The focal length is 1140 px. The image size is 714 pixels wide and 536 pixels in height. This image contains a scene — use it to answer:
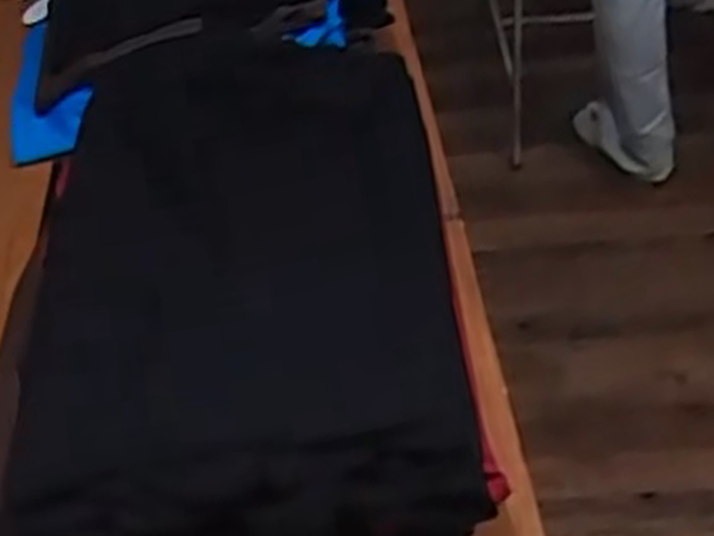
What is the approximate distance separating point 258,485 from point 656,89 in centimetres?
176.4

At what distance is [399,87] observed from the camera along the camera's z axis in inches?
45.21

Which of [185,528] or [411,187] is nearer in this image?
[185,528]

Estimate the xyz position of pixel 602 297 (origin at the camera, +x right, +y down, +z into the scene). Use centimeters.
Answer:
(44.3, 5.2, 215.1)

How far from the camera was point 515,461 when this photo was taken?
94.8cm

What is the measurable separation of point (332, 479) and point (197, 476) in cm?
8.9

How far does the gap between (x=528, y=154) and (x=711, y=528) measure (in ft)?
3.043

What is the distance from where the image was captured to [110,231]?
1.045 meters

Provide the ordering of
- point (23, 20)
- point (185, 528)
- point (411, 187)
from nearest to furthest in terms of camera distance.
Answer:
point (185, 528) → point (411, 187) → point (23, 20)

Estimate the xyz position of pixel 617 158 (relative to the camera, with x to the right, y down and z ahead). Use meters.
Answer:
(0.539, -0.229, 2.457)

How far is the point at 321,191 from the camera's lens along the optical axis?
1119 mm

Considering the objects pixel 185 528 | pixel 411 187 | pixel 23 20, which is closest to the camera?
pixel 185 528

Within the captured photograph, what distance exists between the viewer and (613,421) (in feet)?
6.467

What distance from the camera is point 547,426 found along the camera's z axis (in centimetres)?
193.3

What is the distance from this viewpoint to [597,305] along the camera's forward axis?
2127 mm

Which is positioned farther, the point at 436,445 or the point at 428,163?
the point at 428,163

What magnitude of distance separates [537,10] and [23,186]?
1.675 metres

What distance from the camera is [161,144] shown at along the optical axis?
1.114m

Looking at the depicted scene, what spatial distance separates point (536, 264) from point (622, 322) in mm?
185

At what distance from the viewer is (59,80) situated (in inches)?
48.74

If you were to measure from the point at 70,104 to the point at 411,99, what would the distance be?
1.198ft

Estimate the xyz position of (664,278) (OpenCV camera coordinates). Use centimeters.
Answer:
(56.8, 1.9, 220.7)
